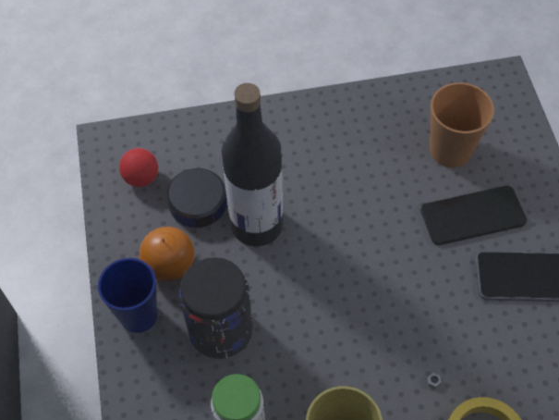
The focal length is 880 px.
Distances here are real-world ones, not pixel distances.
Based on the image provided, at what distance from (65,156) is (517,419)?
1.34 meters

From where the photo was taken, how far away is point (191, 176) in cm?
127.8

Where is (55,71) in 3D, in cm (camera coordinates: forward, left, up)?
(223.2, 56.3, 34.8)

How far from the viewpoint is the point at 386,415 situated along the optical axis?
112.8cm

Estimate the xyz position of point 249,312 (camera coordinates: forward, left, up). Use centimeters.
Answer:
(111.5, 3.9, -12.9)

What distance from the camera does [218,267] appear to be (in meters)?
1.09

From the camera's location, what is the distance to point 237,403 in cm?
100.3

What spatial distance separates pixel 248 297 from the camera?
1087 mm

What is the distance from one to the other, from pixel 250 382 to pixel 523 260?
45.0 centimetres

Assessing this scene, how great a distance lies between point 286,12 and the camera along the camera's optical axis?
7.623ft

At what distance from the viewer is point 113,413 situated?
113.6cm

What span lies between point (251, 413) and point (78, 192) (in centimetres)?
116.6

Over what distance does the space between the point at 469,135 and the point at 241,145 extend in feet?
1.15

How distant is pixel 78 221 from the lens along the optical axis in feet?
6.58

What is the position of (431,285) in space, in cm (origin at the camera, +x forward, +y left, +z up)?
(122.2, -21.2, -10.5)

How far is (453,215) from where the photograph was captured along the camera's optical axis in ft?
4.16
